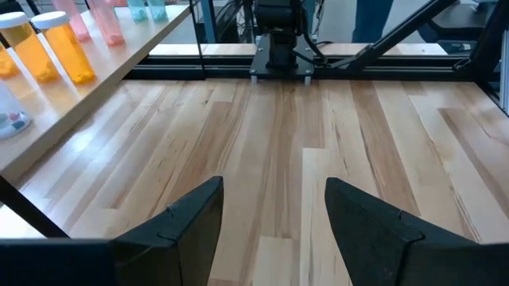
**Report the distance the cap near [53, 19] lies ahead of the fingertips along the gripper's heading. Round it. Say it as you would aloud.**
fifteen centimetres

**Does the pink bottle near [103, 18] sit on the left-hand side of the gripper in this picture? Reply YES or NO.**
YES

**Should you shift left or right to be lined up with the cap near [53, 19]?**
left

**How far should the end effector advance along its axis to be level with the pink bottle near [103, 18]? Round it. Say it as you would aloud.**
twenty-five centimetres

